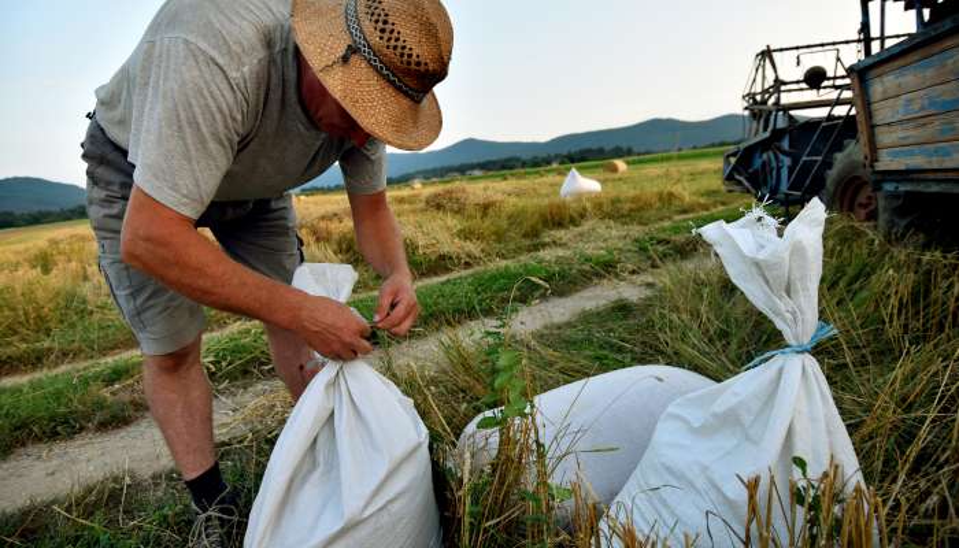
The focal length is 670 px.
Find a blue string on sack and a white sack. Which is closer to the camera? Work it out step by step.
Blue string on sack: pixel (796, 347), depth ~ 95.4 cm
White sack: pixel (596, 426), depth ~ 122.8 cm
Comparison: 95.4 < 122.8
Closer to the camera: blue string on sack
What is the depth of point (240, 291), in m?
1.05
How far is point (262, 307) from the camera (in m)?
1.07
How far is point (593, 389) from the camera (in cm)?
128.2
